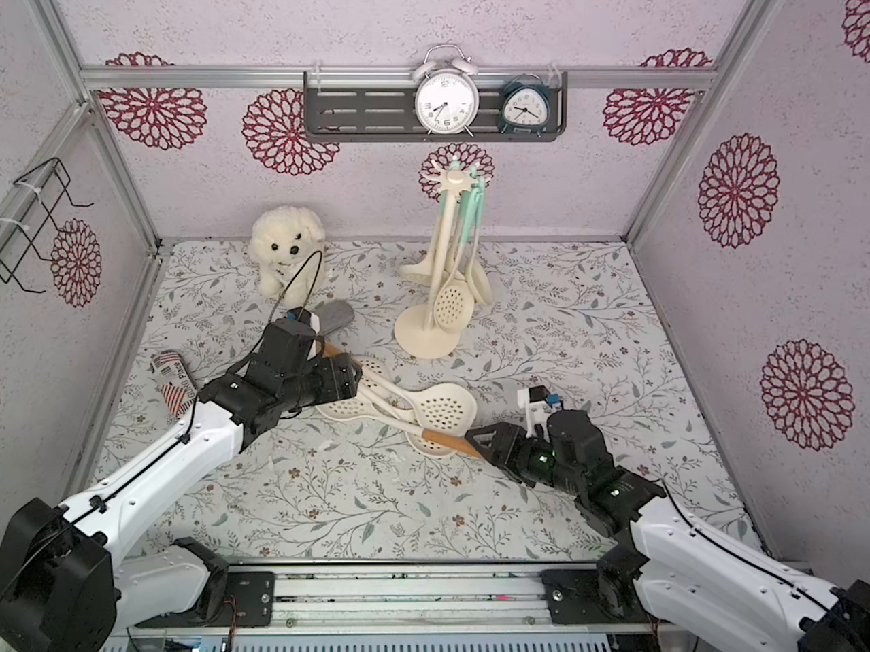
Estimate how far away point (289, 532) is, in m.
0.823
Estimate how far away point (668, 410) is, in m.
0.954
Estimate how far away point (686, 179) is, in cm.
108.3
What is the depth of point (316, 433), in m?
0.926
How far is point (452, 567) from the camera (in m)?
0.781
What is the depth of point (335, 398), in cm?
72.8
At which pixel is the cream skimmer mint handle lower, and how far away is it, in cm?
(481, 282), 101.5 cm
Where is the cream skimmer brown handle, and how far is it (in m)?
(447, 408), 0.929 m
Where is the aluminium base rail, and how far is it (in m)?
(482, 599), 0.767 m
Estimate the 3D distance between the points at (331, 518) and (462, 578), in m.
0.224
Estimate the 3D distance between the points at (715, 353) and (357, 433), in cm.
71.7
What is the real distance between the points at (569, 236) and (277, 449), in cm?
86.3
